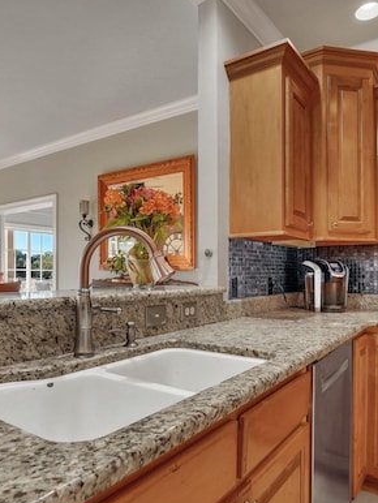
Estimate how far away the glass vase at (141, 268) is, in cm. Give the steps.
Endpoints: (134, 243), (145, 288)
Real span ≈ 19.6 cm
Span in the image = √((145 − 134)² + (288 − 243)²) = 46 px
Focal length ≈ 390 px
Depth = focal length × real span ÷ span in the image = 390 × 19.6 ÷ 46 = 166.2 cm
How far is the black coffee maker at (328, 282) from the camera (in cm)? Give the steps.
Endpoints: (325, 259), (325, 311)
Real span ≈ 31.6 cm
Span in the image = 311 − 259 = 52 px
Depth = focal length × real span ÷ span in the image = 390 × 31.6 ÷ 52 = 237.0 cm
